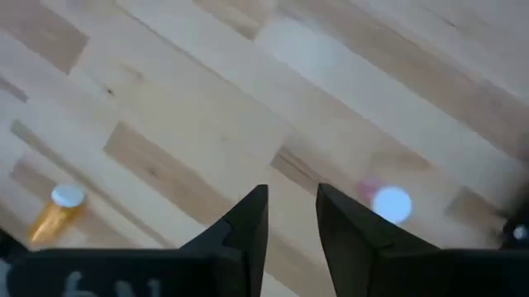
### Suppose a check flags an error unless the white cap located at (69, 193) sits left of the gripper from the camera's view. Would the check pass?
Yes.

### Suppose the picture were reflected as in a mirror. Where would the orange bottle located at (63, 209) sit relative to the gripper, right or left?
Right.

